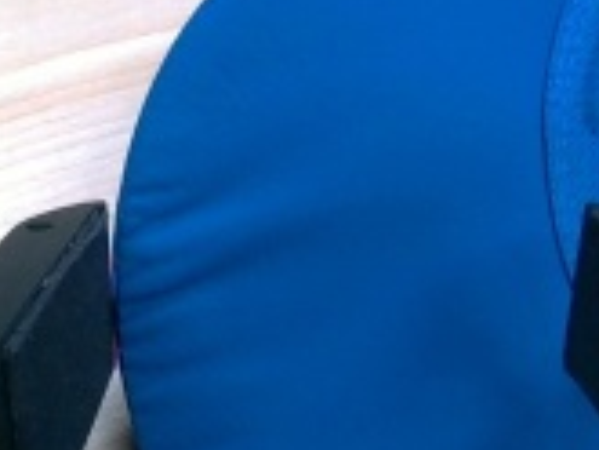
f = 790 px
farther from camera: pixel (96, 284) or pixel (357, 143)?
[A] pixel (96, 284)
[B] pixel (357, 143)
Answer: [B] pixel (357, 143)
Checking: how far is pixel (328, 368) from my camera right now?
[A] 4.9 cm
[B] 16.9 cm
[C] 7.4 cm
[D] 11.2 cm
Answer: [D] 11.2 cm
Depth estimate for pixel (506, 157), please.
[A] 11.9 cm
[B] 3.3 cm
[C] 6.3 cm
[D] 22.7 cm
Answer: [A] 11.9 cm
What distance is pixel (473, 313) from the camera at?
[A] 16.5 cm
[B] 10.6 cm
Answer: [B] 10.6 cm
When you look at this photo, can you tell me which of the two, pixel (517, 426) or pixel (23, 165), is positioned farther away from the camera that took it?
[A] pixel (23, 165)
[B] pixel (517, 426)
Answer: [A] pixel (23, 165)
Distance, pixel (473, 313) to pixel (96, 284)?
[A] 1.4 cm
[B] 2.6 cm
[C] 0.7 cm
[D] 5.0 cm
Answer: [D] 5.0 cm
